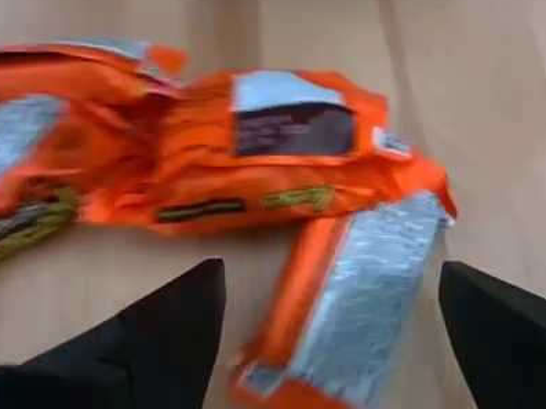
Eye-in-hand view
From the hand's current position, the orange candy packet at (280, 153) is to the left.
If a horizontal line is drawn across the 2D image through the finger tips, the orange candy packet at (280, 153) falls above it.
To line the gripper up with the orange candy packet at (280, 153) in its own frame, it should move 0.013 metres to the left and 0.029 metres up.
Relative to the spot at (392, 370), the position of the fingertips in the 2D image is higher.
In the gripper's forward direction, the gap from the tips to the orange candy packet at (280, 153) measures 0.005 metres.
